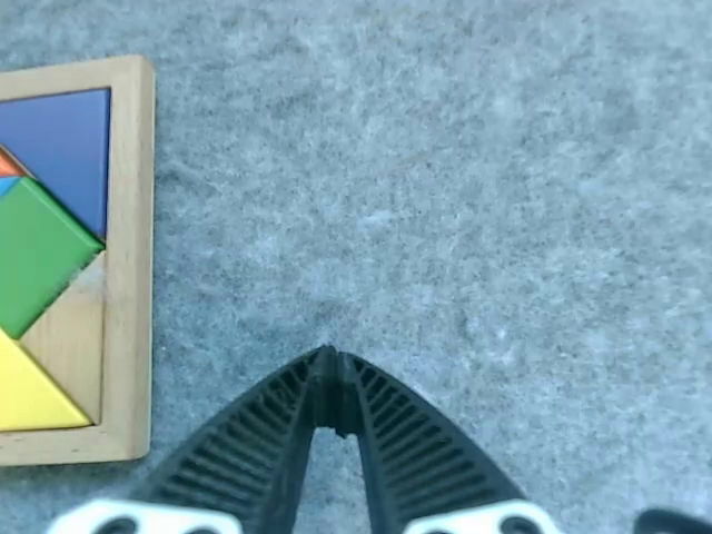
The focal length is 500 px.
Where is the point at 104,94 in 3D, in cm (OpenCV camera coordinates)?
(-8.2, -5.3, 15.5)

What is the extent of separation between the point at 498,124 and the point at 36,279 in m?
0.141

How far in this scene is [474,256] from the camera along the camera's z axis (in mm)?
142

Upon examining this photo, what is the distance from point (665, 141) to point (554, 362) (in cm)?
6.9

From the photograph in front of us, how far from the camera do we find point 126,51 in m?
0.167

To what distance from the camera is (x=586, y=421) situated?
13.1 centimetres

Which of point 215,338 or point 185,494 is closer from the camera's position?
point 185,494

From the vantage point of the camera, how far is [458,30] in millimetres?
155

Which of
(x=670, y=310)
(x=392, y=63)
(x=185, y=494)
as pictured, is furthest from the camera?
(x=392, y=63)

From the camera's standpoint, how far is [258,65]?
0.525ft

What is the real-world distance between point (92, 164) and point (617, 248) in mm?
153

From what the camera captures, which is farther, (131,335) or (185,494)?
(131,335)

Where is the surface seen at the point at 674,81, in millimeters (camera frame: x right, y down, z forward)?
(87, -53, 144)

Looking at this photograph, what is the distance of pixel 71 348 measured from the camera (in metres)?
0.141

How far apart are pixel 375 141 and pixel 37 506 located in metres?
0.143

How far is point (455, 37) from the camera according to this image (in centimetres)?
15.5

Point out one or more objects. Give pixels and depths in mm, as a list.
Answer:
- pale wood triangle [69,333]: 142 mm

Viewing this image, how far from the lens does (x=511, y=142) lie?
0.481 feet
